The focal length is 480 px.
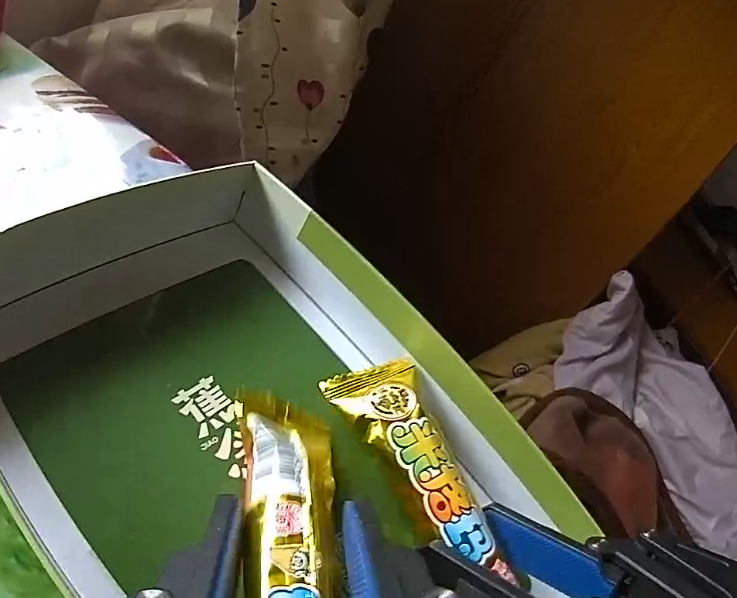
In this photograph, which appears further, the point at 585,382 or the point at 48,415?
the point at 585,382

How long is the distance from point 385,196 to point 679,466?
31.19 inches

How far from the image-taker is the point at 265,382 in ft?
0.552

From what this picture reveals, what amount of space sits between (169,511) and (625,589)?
15.8cm

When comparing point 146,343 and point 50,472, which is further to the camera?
point 146,343

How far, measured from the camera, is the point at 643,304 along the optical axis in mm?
970

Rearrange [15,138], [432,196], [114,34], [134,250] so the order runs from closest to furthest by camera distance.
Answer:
[134,250]
[15,138]
[114,34]
[432,196]

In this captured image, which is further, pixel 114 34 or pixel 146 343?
pixel 114 34

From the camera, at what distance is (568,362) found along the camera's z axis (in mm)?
798

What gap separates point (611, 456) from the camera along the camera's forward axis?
2.103 feet

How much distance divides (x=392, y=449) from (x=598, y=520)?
506 mm

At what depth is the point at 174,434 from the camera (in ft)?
0.452

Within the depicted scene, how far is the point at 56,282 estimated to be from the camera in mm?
150

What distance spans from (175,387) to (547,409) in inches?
25.19

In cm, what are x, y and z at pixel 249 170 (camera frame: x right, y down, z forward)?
(-5.0, -5.8, 20.1)

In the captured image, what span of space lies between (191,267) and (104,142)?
0.355ft

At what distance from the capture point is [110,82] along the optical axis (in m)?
0.463

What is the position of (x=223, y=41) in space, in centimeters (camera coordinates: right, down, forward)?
(-15.6, -31.9, 49.6)

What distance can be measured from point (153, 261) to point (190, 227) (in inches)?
0.95

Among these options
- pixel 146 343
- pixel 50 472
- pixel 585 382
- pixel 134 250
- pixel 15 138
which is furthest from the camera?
pixel 585 382

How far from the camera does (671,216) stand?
2.265 ft

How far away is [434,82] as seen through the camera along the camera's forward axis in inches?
30.57

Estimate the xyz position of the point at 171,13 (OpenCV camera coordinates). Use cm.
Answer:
(-21.5, -36.4, 47.1)
